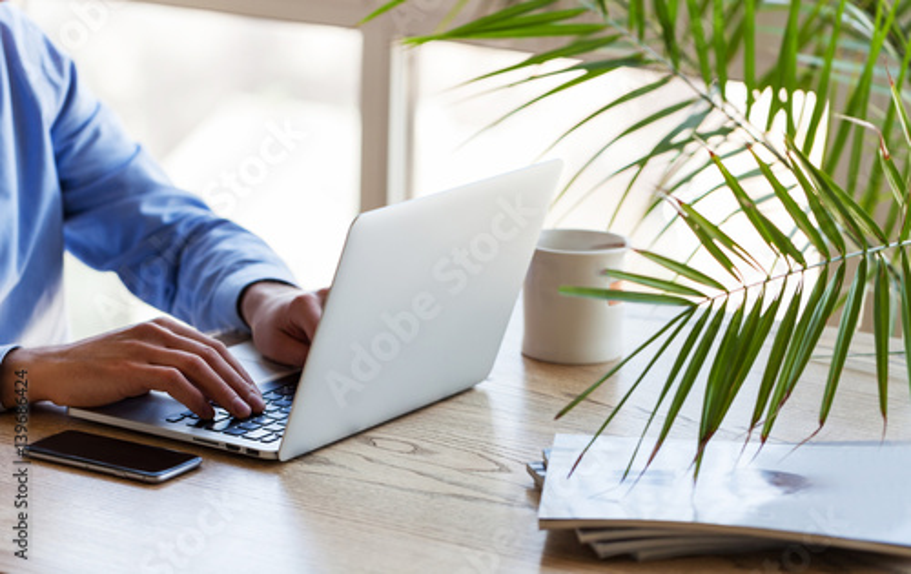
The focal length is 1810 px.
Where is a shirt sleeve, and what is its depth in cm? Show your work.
Pixel: (144, 215)
Edges: (42, 66), (243, 325)
Apparent size = √((243 - 42)² + (325 - 66)²) = 328 px
True size ≈ 33.1 cm
Depth = focal length × true size / apparent size = 1810 × 33.1 / 328 = 182.7 cm
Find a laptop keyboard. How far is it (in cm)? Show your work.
Pixel: (248, 425)
Edges: (164, 420), (290, 410)
Apparent size = √((290 - 164)² + (420 - 410)²) = 126 px
True size ≈ 9.6 cm
Depth = focal length × true size / apparent size = 1810 × 9.6 / 126 = 137.9 cm
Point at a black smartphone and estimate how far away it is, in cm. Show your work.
Pixel: (113, 456)
Edges: (26, 447), (195, 467)
Apparent size = √((195 - 26)² + (467 - 447)²) = 170 px
True size ≈ 12.4 cm
Depth = focal length × true size / apparent size = 1810 × 12.4 / 170 = 132.0 cm
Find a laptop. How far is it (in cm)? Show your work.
Pixel: (383, 321)
Edges: (190, 441), (558, 175)
Apparent size = √((558 - 190)² + (441 - 175)²) = 454 px
True size ≈ 34.5 cm
Depth = focal length × true size / apparent size = 1810 × 34.5 / 454 = 137.5 cm
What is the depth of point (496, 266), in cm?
144.2
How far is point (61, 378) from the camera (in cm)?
139.7
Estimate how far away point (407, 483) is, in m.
1.291
